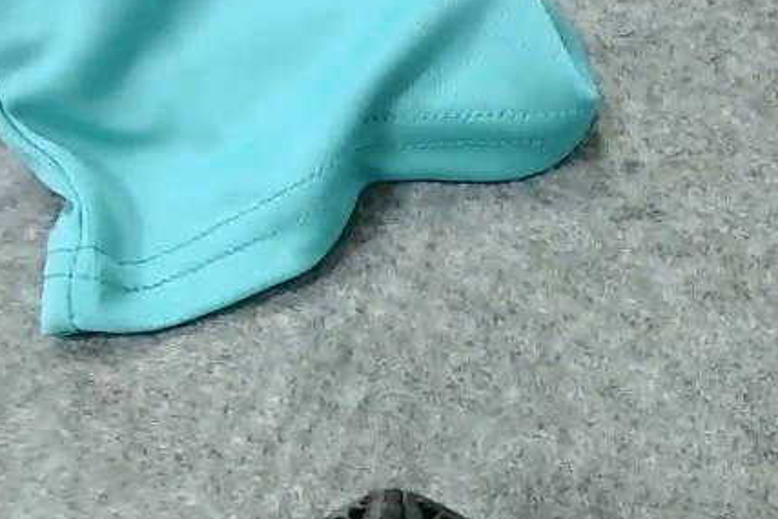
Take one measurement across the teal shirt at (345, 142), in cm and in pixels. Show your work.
Actual size ≈ 13.3 cm
Endpoints: (6, 142), (580, 142)
Apparent size = 580 − 6 = 574 px
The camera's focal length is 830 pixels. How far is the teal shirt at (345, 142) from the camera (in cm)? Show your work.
Depth = focal length × actual size / apparent size = 830 × 13.3 / 574 = 19.2 cm
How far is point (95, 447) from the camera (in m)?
0.18
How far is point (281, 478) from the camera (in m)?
0.18
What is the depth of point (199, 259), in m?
0.19
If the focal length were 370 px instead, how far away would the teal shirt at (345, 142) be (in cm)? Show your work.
Depth = focal length × actual size / apparent size = 370 × 13.3 / 574 = 8.6 cm
